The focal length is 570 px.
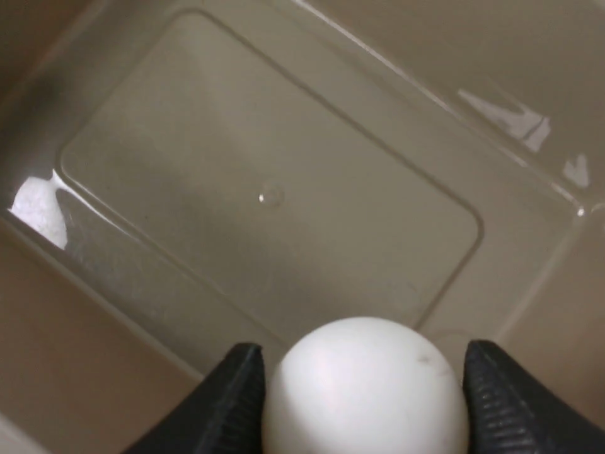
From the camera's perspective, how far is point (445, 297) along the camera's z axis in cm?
24.8

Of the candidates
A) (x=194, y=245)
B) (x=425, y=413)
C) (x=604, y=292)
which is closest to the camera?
(x=425, y=413)

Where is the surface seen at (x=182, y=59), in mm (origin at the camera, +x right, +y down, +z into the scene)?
(-55, -77, 270)

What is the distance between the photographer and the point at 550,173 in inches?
9.93

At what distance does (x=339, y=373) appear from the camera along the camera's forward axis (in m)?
0.089

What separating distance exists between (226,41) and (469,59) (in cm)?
11.2

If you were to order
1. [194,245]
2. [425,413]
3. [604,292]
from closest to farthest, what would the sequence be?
[425,413] < [604,292] < [194,245]

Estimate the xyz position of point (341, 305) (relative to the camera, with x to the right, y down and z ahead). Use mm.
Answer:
(17, 34, 249)

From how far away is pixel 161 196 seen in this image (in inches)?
10.21

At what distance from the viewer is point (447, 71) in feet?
0.815

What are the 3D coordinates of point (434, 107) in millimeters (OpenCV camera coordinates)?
(61, -56, 263)

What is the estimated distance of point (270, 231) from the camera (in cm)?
25.5

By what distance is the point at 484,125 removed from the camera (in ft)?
0.847

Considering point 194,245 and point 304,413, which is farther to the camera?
point 194,245

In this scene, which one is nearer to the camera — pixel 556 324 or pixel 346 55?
pixel 556 324

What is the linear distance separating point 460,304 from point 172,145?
0.147 meters

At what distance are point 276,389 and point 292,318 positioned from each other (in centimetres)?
15.2

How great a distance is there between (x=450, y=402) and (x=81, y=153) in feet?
0.717

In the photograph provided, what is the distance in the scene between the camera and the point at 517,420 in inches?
3.29

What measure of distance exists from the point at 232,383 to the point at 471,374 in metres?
0.044

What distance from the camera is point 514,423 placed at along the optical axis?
85 millimetres

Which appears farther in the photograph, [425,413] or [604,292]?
[604,292]

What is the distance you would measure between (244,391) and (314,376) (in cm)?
1.8
